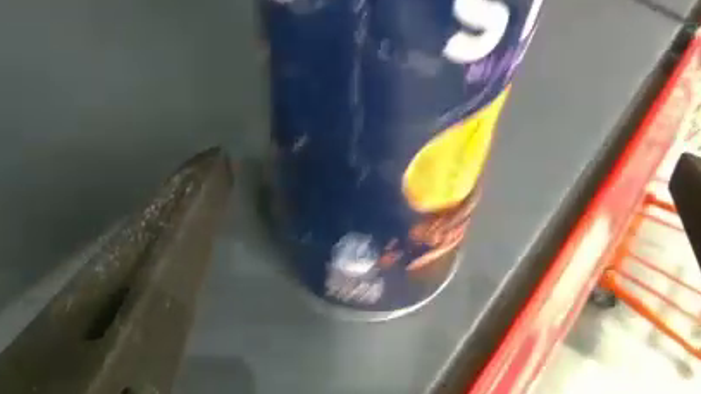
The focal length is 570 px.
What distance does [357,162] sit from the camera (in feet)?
0.418

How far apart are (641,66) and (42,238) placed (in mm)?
268

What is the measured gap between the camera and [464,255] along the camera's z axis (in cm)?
19.4

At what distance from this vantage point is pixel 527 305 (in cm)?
19.1

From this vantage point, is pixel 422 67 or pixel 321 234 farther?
pixel 321 234

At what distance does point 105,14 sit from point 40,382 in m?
0.212

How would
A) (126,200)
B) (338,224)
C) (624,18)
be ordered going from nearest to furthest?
(338,224)
(126,200)
(624,18)

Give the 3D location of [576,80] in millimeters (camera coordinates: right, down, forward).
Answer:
(106, -55, 259)

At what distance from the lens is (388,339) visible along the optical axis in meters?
0.175

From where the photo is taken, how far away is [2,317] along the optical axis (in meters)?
0.172

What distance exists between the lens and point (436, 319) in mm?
180

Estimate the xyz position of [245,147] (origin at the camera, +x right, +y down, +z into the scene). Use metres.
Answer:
(-0.039, -0.018, 0.216)

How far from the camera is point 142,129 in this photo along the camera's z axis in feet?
0.709

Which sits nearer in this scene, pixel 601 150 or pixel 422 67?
pixel 422 67

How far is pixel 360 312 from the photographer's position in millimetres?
178

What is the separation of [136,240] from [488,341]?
0.122m

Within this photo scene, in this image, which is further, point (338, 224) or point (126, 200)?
point (126, 200)

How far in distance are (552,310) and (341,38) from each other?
0.453 ft

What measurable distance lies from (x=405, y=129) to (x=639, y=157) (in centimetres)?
16.5

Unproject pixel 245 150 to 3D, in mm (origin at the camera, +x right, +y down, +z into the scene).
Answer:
(-39, -17, 214)

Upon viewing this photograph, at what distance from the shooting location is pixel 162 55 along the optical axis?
0.239 m

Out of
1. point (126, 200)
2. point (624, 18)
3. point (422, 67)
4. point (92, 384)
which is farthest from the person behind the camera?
point (624, 18)
